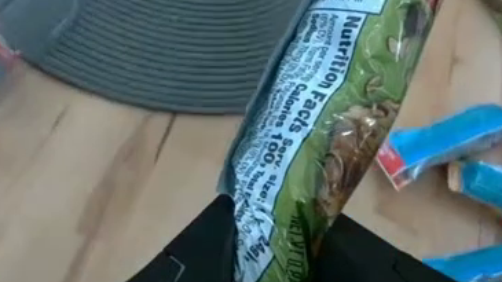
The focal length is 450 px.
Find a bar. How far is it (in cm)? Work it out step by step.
Location: (362, 91)
Opposite edges: (271, 73), (389, 129)
Apparent span = sqrt((389 - 271)^2 + (129 - 73)^2) = 131 px
Actual span ≈ 2.8 cm
Depth = focal length * actual span / apparent span = 450 * 2.8 / 131 = 9.6 cm
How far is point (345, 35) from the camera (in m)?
0.09
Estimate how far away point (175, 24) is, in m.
0.28
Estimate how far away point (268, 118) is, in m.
0.09
